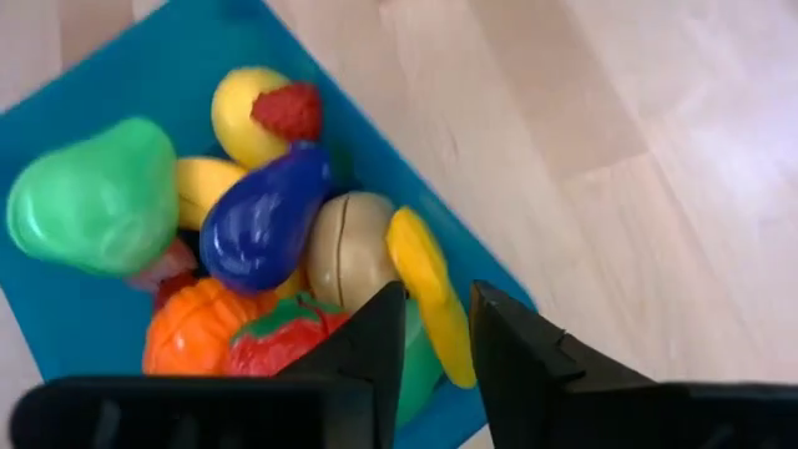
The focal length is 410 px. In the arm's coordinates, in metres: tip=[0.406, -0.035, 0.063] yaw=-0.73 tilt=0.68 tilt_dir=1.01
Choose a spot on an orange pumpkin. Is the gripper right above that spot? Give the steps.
Orange pumpkin: pixel (206, 312)
Where the gripper would land: (442, 306)
Offset right in the image ≈ -0.077 m
Offset up in the image ≈ -0.001 m
Image right, in the arm's axes = (cos(yaw), sin(yaw)) = (cos(-0.73), sin(-0.73)) = (0.745, -0.667)
Image up, in the arm's axes = (-sin(yaw), cos(yaw)) = (0.667, 0.745)
Move = offset right × image right + offset up × image up = -0.077 × (0.745, -0.667) + (-0.001) × (0.667, 0.745) = (-0.058, 0.051) m
Goal = tip + move = (0.406, -0.035) + (-0.058, 0.051) = (0.348, 0.016) m
Distance to move = √((-0.058)² + 0.051²) = 0.077 m
Lined up (within 0.02 m)? 0.077 ≥ 0.02, so no
